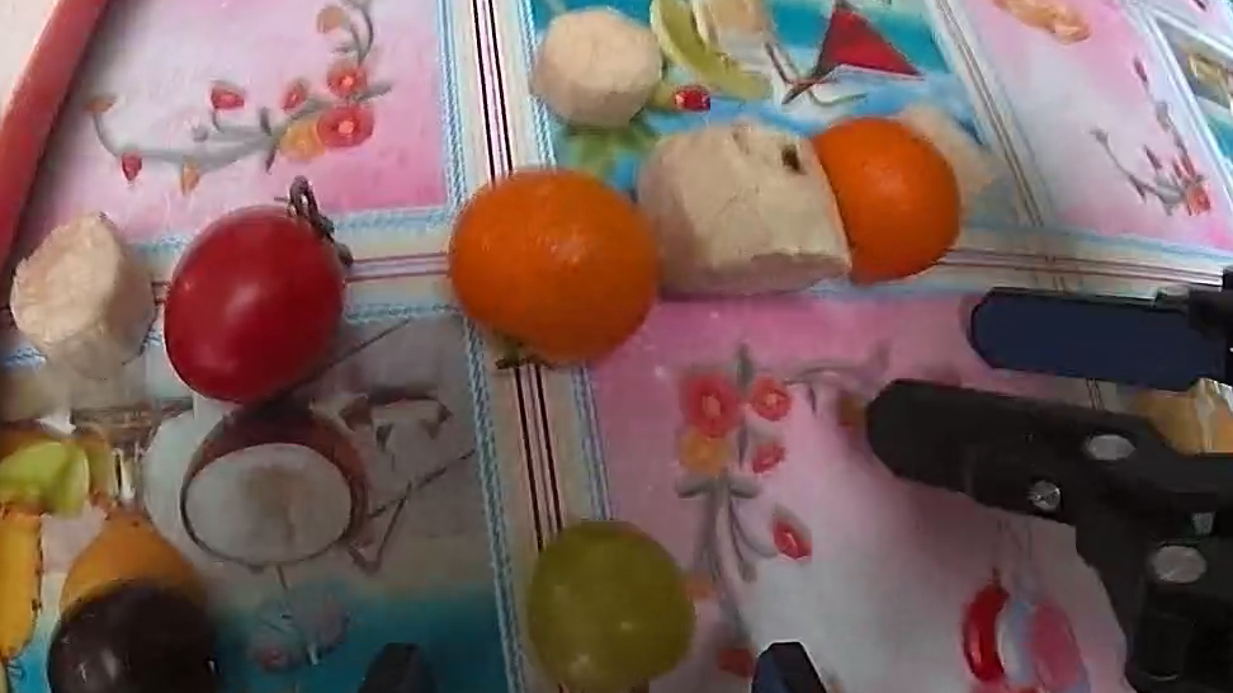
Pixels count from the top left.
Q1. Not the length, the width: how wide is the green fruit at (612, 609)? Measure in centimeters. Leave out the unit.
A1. 2.5

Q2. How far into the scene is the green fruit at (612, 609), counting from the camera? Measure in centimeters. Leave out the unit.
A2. 11.6

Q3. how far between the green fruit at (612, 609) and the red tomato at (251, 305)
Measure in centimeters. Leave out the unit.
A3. 7.3

